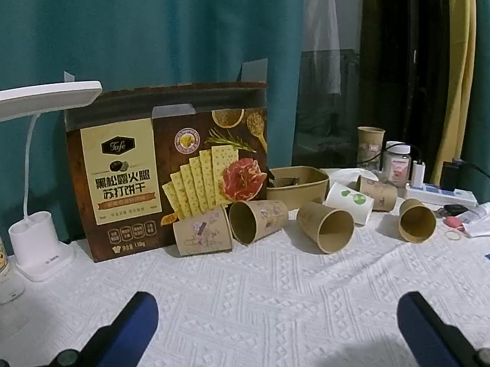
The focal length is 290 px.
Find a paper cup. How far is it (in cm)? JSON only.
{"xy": [331, 227], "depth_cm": 48.2}
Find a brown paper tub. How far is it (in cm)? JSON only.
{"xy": [318, 187], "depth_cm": 59.6}
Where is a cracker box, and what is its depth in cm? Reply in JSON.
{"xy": [145, 170], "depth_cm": 40.8}
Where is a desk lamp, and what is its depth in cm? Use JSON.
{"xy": [39, 254], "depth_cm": 36.2}
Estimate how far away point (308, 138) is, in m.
1.473
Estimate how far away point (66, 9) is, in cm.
30.6
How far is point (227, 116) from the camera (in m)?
0.448
